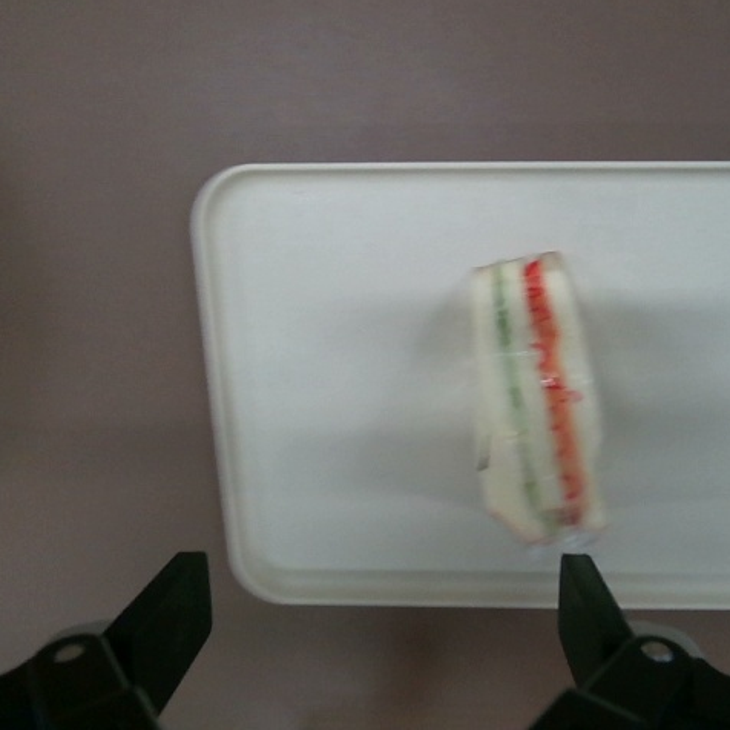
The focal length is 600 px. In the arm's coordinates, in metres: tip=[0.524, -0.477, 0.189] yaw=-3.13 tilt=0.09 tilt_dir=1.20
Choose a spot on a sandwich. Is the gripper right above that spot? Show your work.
Sandwich: at (537, 399)
Going straight down, the gripper lands at: (421, 380)
Gap right in the picture ≈ 0.055 m
Gap up in the picture ≈ 0.014 m, after correcting for the viewing angle (in raw pixels, the point is below the landing spot)
Picture right, in the arm's axes = (cos(yaw), sin(yaw)) = (cos(-3.13), sin(-3.13)) = (-1.000, -0.012)
Picture up, in the arm's axes = (-sin(yaw), cos(yaw)) = (0.012, -1.000)
Move = gap right * picture right + gap up * picture up = 0.055 * (-1.000, -0.012) + 0.014 * (0.012, -1.000) = (-0.055, -0.015) m
Target = tip + move = (0.524, -0.477) + (-0.055, -0.015) = (0.469, -0.492) m
Length of the move = sqrt((-0.055)^2 + (-0.015)^2) = 0.057 m
Lined up (within 0.02 m)? 0.057 >= 0.02, so no
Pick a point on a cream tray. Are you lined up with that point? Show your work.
Cream tray: at (339, 379)
Going straight down, the gripper lands at: (421, 380)
Gap right in the picture ≈ -0.047 m
Gap up in the picture ≈ 0.001 m
Picture right, in the arm's axes = (cos(yaw), sin(yaw)) = (cos(-3.13), sin(-3.13)) = (-1.000, -0.012)
Picture up, in the arm's axes = (-sin(yaw), cos(yaw)) = (0.012, -1.000)
Move = gap right * picture right + gap up * picture up = -0.047 * (-1.000, -0.012) + 0.001 * (0.012, -1.000) = (0.047, 0.000) m
Target = tip + move = (0.524, -0.477) + (0.047, 0.000) = (0.571, -0.477) m
Length of the move = sqrt(0.047^2 + 0.000^2) = 0.047 m
Lined up (within 0.02 m)? 0.047 >= 0.02, so no
